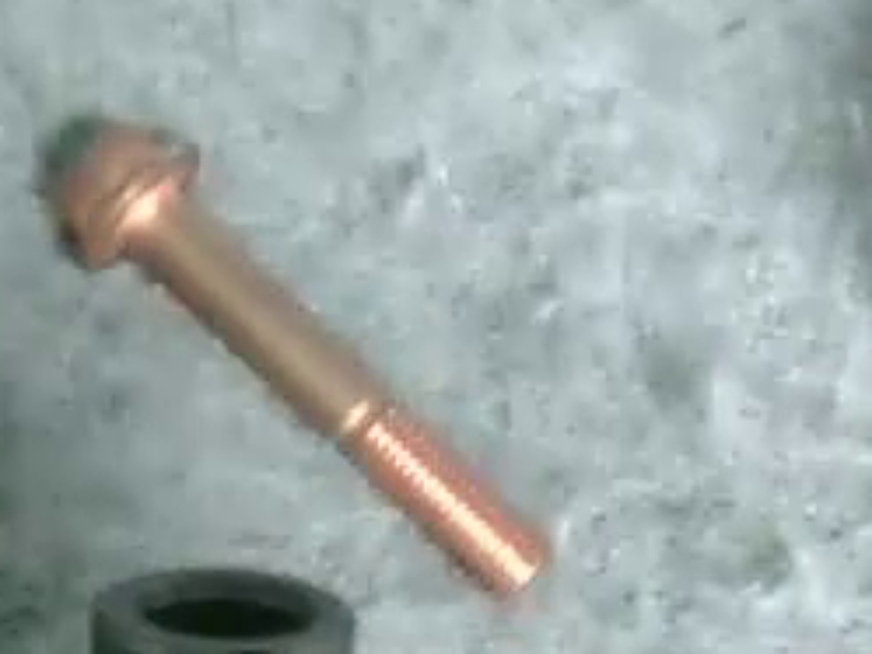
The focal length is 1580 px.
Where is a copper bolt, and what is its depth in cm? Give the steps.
Position in the image: (120, 180)
Endpoints: (70, 129), (480, 584)
Span in the image = sqrt((480 - 70)**2 + (584 - 129)**2) = 612 px
Real span ~ 7.6 cm
Depth = focal length * real span / span in the image = 1580 * 7.6 / 612 = 19.6 cm
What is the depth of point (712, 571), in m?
0.192
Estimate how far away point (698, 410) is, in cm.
19.8
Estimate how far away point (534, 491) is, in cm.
19.2
